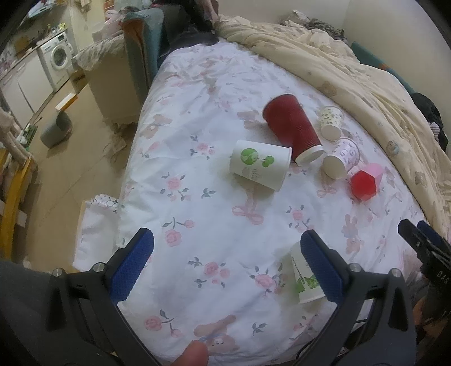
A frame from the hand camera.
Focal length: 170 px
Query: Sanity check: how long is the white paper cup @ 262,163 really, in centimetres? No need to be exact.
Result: Maybe 8 cm.
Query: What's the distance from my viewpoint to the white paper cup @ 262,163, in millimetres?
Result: 233 mm, roughly.
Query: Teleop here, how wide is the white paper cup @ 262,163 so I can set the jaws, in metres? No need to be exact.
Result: 0.06 m or so.
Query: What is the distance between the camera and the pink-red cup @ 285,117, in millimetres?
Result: Close to 292 mm.
